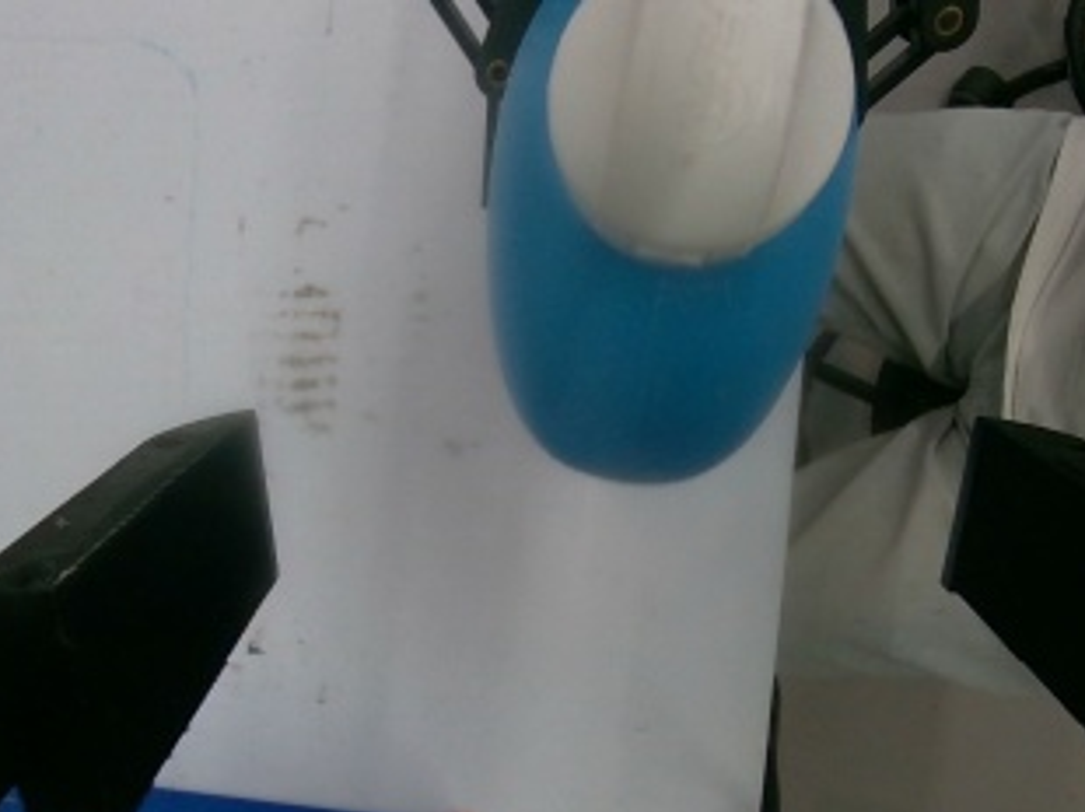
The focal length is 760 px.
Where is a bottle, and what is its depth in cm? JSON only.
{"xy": [666, 351], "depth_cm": 10.4}
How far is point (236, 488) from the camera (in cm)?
8.9
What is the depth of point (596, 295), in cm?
10.1
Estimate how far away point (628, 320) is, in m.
0.102
